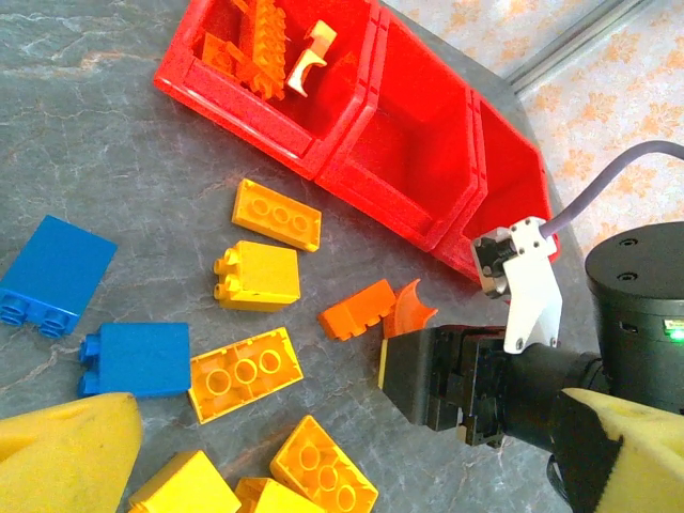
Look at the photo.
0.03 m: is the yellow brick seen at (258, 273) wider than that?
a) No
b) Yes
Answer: b
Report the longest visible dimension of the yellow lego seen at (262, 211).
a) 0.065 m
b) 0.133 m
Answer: a
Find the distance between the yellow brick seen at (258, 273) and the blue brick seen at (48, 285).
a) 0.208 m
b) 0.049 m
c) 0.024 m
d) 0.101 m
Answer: d
